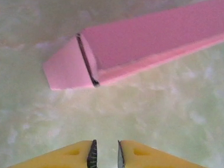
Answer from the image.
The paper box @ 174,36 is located 0.068 metres from the end effector's fingertips.
